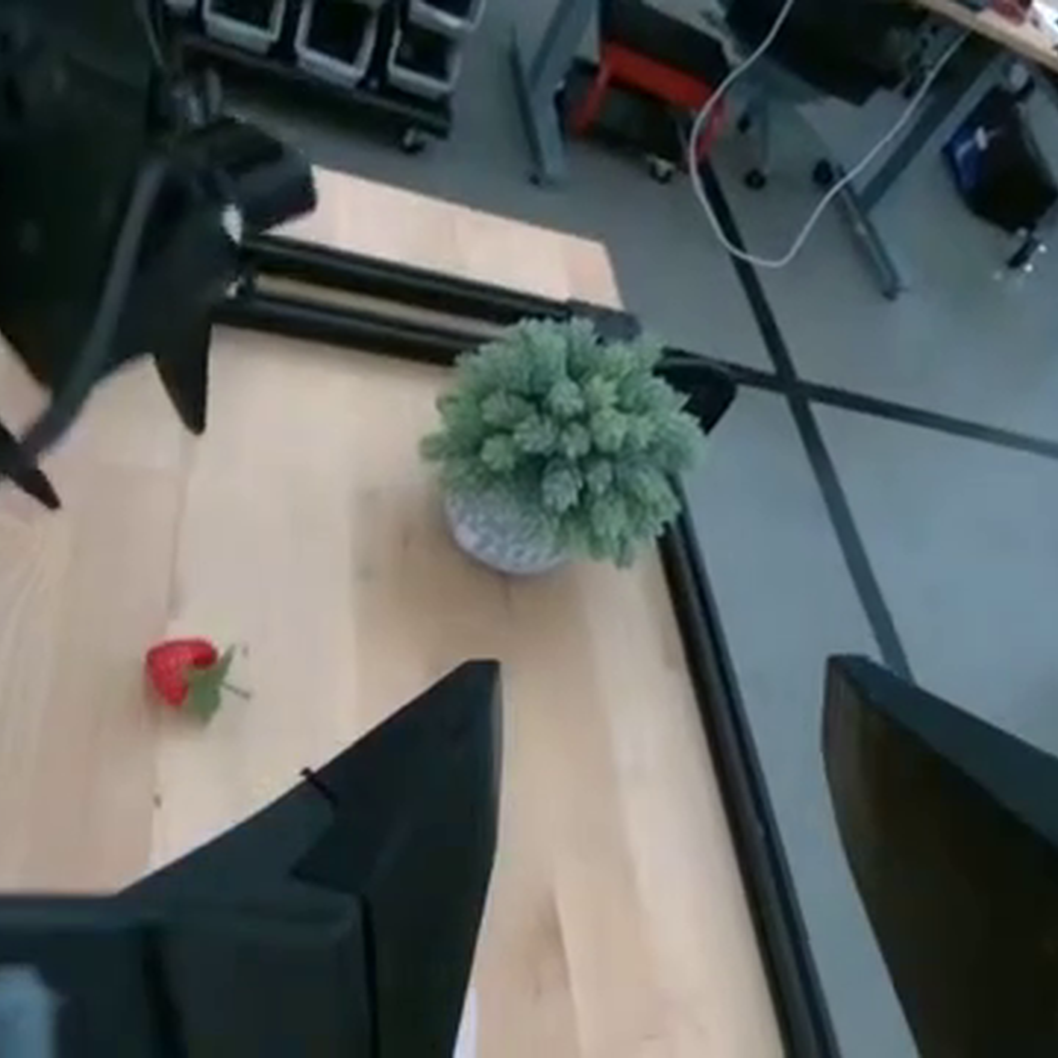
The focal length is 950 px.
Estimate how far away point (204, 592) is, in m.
0.483
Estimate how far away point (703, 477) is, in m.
2.085
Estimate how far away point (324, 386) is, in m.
0.598
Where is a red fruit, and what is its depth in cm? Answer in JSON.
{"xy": [189, 671], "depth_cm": 43.3}
